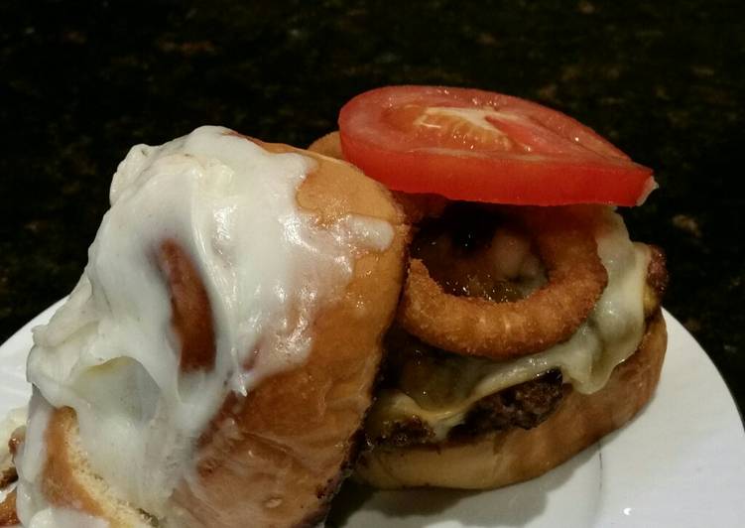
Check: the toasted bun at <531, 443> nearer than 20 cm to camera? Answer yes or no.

No.

